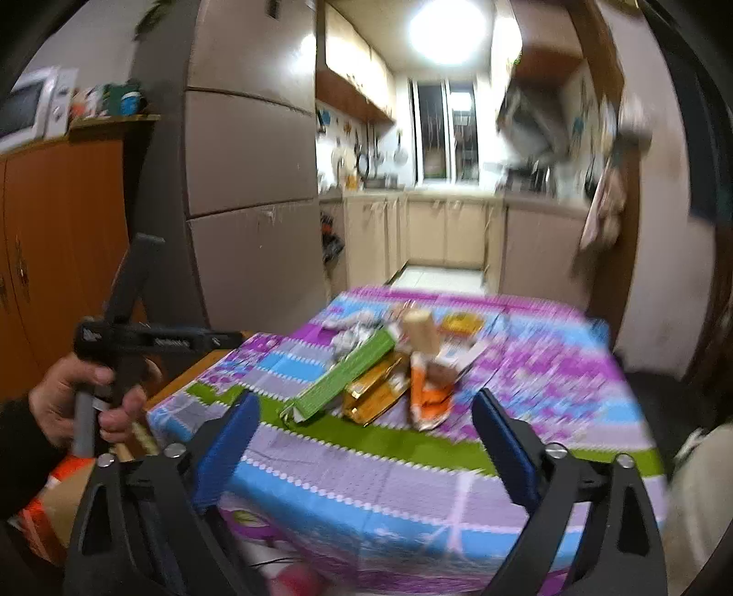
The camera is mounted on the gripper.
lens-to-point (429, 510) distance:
7.6 in
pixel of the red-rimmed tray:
not found
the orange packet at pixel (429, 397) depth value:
11.9 in
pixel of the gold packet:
(378, 392)
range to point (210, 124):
19.6 in
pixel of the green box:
(341, 378)
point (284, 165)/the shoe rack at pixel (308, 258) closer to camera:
not in frame
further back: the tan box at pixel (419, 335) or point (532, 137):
point (532, 137)
